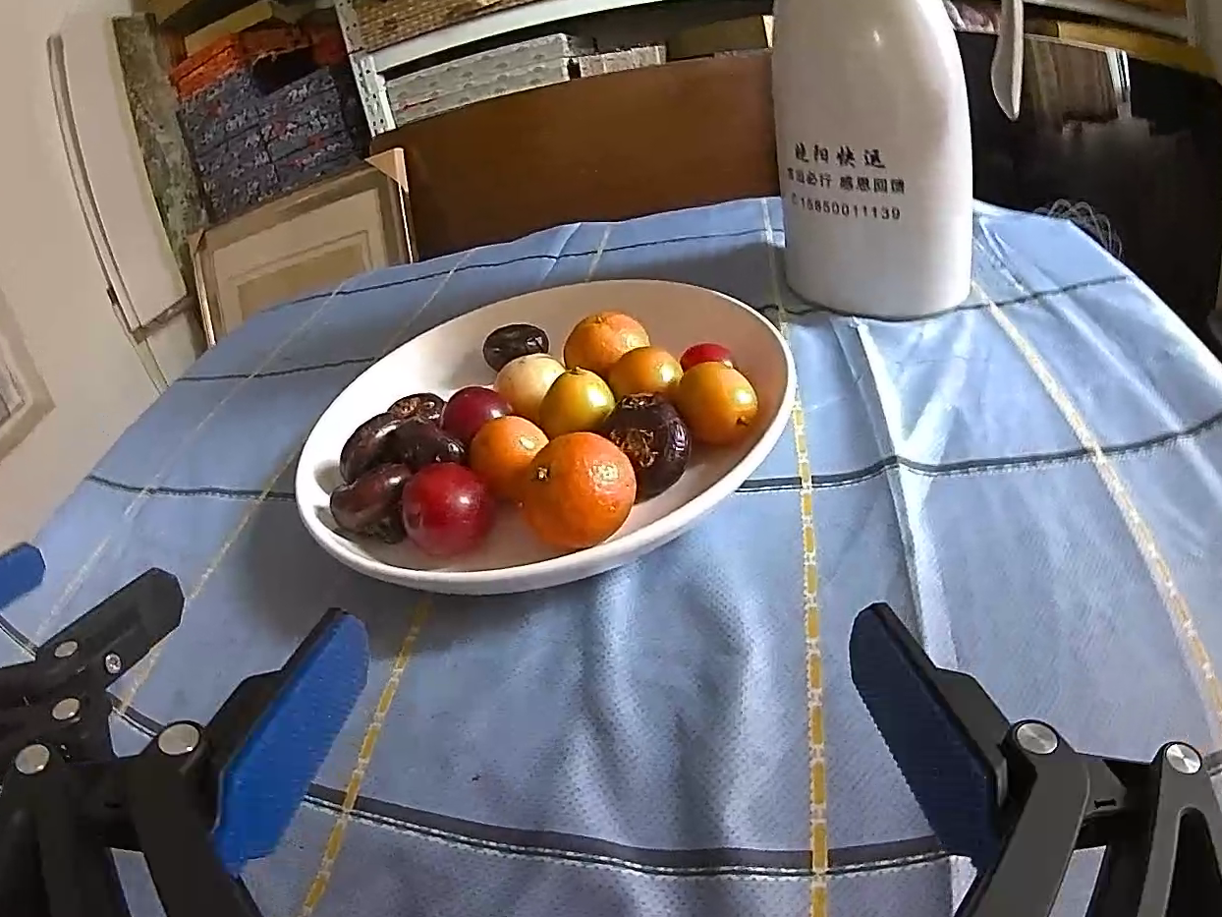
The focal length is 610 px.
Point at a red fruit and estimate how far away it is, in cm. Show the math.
Position in the image: (446, 506)
Opposite edges: (422, 469), (470, 548)
Apparent span = √((470 - 422)² + (548 - 469)²) = 92 px
True span ≈ 3.7 cm
Depth = focal length × true span / apparent span = 610 × 3.7 / 92 = 24.5 cm
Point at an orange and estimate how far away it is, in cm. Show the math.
Position in the image: (577, 487)
Opposite edges: (540, 538), (614, 445)
Apparent span = √((614 - 540)² + (538 - 445)²) = 119 px
True span ≈ 4.5 cm
Depth = focal length × true span / apparent span = 610 × 4.5 / 119 = 23.1 cm
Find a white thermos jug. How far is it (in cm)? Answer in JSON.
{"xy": [865, 67], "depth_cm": 28.4}
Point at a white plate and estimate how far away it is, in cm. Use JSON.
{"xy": [681, 315], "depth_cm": 36.1}
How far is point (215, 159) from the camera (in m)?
1.213
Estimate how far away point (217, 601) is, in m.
0.266
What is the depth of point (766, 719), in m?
0.176
